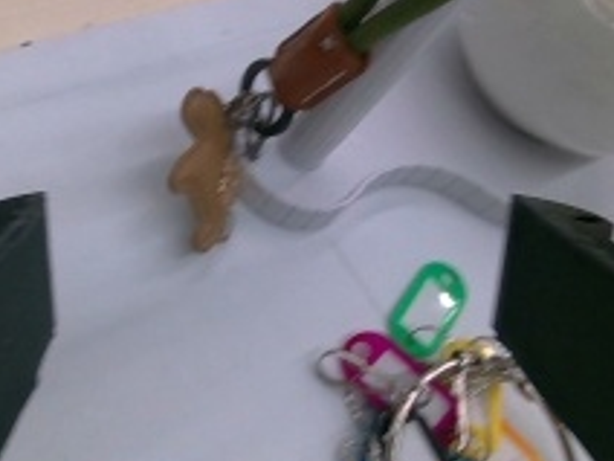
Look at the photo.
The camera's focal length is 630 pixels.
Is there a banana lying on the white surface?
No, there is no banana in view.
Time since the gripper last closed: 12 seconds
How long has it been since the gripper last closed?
12 seconds
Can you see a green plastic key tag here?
Yes, there is a green plastic key tag.
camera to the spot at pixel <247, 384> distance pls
21.6 cm.
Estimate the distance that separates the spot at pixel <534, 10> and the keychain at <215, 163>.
13.7 cm.
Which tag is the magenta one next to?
The magenta tag is next to the green tag.
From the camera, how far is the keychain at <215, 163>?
21.8 cm.
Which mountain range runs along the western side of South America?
The Andes
